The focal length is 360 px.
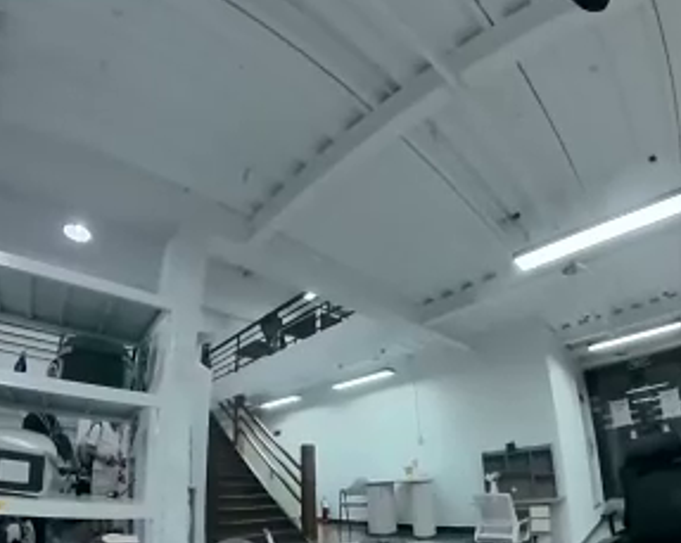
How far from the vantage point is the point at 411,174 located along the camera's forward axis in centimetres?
232.0

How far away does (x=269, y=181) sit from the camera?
2.39m

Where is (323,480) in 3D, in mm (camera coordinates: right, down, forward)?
(-316, 3192, 4907)

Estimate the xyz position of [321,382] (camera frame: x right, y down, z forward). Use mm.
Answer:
(-322, 1740, 5470)

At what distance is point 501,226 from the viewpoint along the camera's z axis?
2.68 m

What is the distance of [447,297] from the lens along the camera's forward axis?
3581mm

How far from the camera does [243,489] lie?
4.05m

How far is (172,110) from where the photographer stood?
1898 millimetres

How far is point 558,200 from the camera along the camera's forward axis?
2372mm

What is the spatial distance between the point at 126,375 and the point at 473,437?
383.0 centimetres

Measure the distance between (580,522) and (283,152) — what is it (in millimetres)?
4706

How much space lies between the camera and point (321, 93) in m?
1.87

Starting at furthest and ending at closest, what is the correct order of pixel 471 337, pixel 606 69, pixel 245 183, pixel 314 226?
pixel 471 337 → pixel 314 226 → pixel 245 183 → pixel 606 69

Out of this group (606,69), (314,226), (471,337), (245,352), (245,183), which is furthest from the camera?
(245,352)

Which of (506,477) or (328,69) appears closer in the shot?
(328,69)

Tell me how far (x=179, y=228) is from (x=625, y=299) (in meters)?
4.58

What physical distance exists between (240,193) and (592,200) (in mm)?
2459

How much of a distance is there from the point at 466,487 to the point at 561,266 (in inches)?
110.27

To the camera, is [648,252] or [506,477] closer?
[648,252]

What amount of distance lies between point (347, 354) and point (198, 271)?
124.11 inches

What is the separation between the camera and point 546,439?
323.4 cm

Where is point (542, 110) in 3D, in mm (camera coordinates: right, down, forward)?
(1068, -945, 1823)

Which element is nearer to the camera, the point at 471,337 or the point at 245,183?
the point at 245,183
